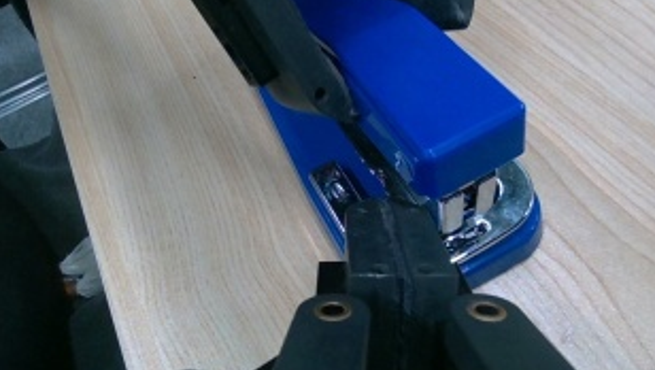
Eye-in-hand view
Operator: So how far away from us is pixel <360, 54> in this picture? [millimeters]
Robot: 103 mm
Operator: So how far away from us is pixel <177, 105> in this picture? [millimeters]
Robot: 188 mm
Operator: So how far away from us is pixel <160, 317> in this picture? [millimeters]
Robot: 139 mm
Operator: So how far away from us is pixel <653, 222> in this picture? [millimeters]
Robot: 127 mm
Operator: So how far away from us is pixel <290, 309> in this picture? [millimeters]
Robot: 133 mm
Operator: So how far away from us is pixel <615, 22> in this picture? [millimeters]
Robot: 170 mm
